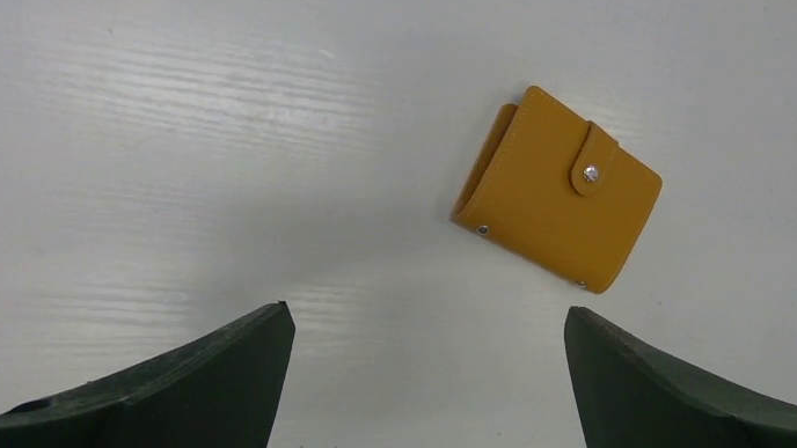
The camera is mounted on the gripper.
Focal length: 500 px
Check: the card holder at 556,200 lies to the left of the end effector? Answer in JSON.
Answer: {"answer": false}
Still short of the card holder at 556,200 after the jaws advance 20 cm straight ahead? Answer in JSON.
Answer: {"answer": false}
